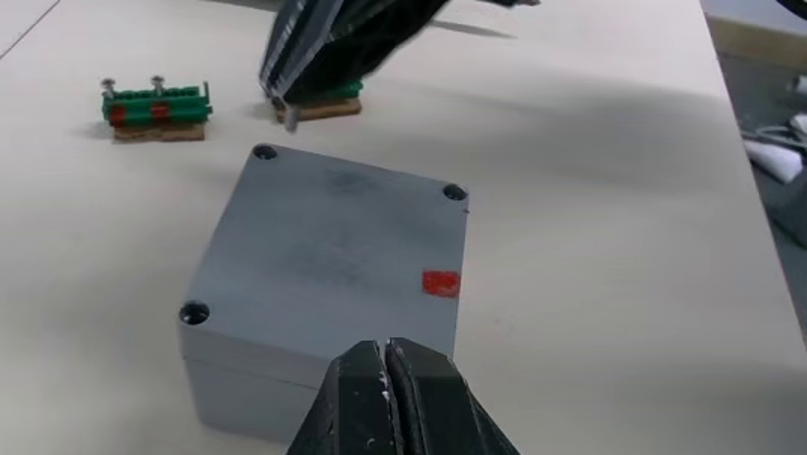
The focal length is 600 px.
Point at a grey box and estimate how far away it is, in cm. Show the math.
Location: (333, 253)
Edges: (195, 276), (456, 331)
Size in the image = sqrt((456 - 195)^2 + (331 - 276)^2) = 267 px
Real size ≈ 7.2 cm
Distance = focal length * real size / size in the image = 600 * 7.2 / 267 = 16.2 cm
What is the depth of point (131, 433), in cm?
19.4
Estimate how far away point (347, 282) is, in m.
0.165
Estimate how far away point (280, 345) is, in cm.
15.3
